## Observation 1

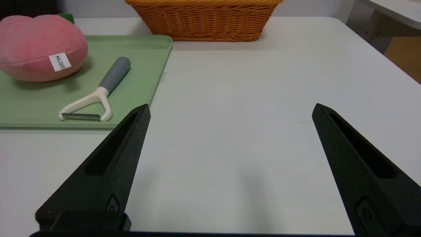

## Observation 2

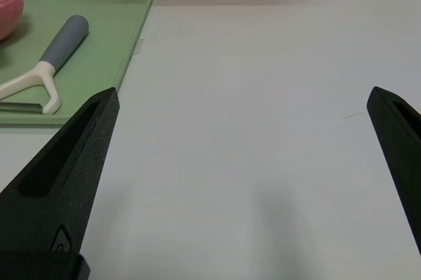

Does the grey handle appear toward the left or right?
left
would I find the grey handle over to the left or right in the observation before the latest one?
left
